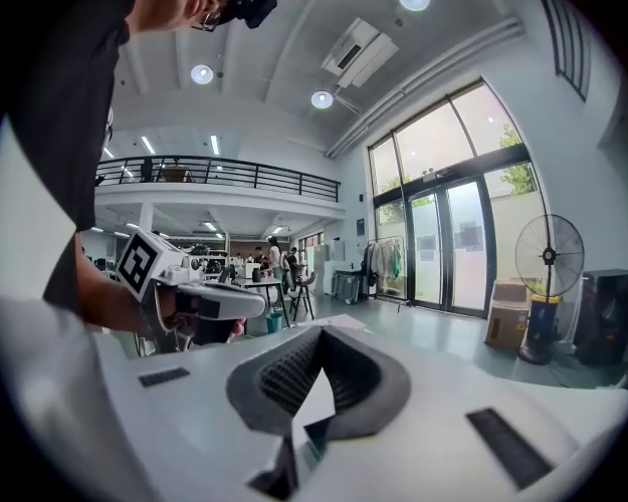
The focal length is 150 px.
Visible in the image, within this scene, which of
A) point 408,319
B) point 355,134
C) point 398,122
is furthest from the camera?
point 355,134

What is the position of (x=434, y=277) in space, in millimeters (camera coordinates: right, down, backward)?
(2445, 548, -2566)

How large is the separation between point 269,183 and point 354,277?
11.525 feet

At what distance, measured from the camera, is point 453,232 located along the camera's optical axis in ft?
7.277

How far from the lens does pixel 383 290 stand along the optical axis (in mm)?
3859

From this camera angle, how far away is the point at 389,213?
363.2cm

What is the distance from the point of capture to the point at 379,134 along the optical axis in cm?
353.6

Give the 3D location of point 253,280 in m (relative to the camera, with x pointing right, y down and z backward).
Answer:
(-0.947, 0.464, -2.290)

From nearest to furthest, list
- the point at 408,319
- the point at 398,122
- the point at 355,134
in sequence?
the point at 408,319 < the point at 398,122 < the point at 355,134

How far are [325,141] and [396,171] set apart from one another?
3.038 metres

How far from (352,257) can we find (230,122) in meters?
5.841

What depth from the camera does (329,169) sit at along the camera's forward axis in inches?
197.77

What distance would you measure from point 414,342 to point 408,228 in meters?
2.426

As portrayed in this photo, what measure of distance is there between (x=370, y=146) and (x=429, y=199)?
2741 millimetres

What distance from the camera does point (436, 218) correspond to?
2.522 meters

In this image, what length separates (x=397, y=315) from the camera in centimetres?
254.5

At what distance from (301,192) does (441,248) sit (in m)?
3.963

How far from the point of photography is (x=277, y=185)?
4225mm

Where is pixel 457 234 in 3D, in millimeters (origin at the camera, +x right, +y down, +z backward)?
(2651, -308, -2150)

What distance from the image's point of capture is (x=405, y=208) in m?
3.107

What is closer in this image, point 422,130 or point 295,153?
point 422,130

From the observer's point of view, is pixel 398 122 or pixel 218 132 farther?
pixel 218 132
